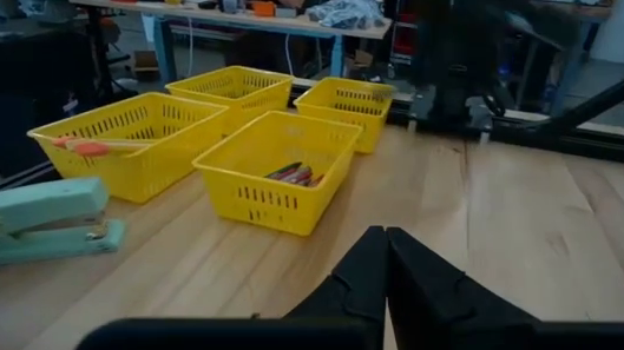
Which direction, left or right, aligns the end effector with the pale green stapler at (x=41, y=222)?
left
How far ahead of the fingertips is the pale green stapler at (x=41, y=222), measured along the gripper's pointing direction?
6 inches
